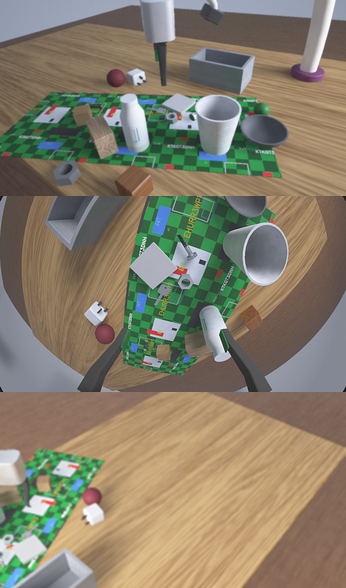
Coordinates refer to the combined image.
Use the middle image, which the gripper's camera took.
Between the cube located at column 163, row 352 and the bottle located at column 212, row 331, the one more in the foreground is the bottle.
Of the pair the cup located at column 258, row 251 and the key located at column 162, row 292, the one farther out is the key.
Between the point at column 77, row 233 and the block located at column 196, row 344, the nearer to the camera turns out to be the point at column 77, row 233.
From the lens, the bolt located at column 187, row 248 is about 7.6 inches away.
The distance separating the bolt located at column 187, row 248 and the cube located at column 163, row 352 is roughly 10.3 inches.
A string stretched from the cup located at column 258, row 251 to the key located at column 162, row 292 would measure 7.9 inches.
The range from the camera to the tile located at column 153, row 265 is 8.4 inches.
